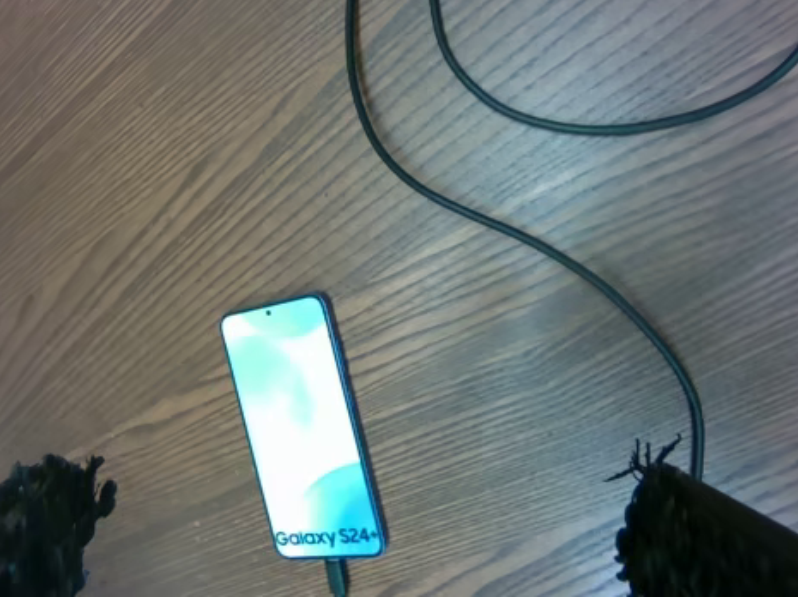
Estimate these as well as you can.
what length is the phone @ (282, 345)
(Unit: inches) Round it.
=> close to 6 inches
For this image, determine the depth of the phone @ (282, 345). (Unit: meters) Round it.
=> Roughly 0.33 meters.
